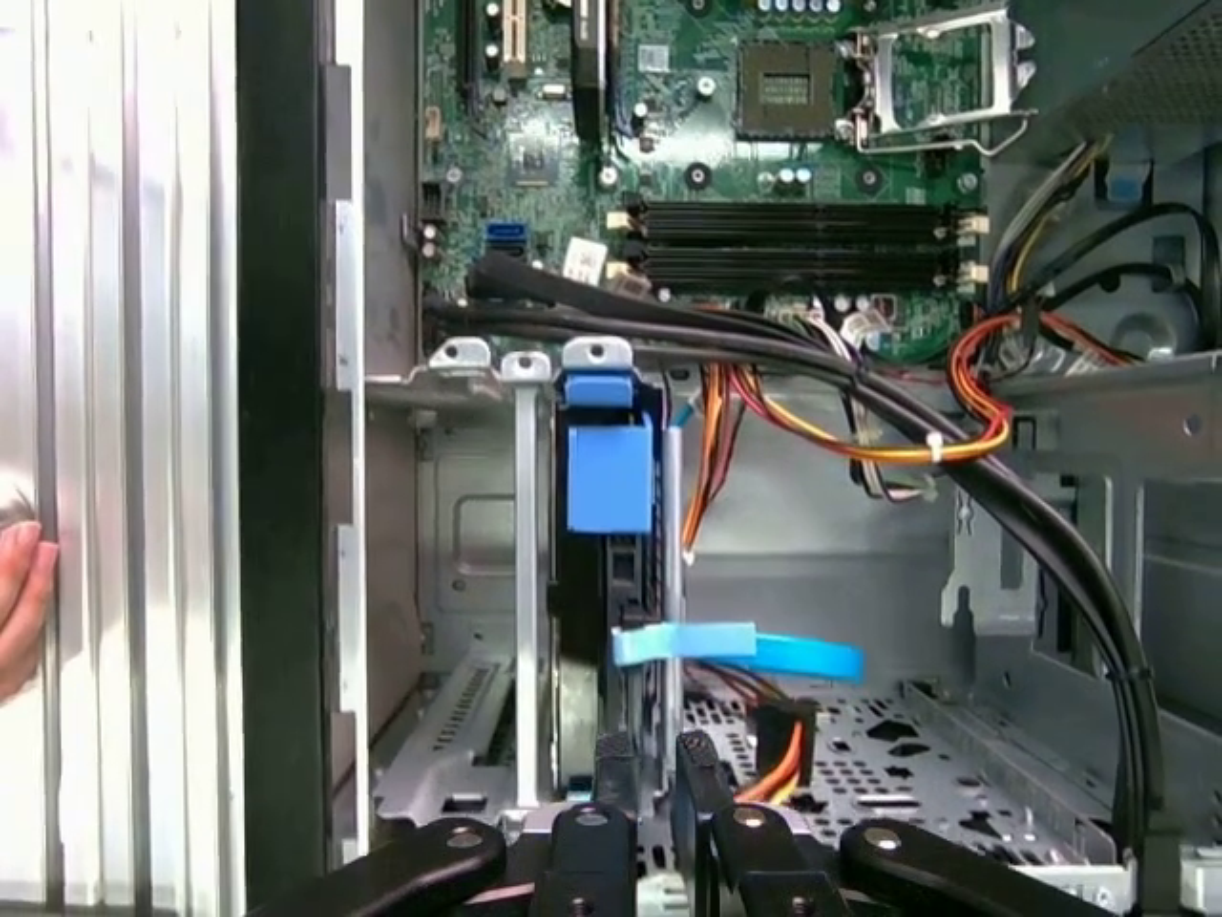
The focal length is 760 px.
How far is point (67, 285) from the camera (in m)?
0.341
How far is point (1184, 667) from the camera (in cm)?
27.7
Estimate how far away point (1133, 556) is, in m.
0.237
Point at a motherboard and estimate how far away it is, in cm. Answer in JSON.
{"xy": [669, 132], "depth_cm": 32.7}
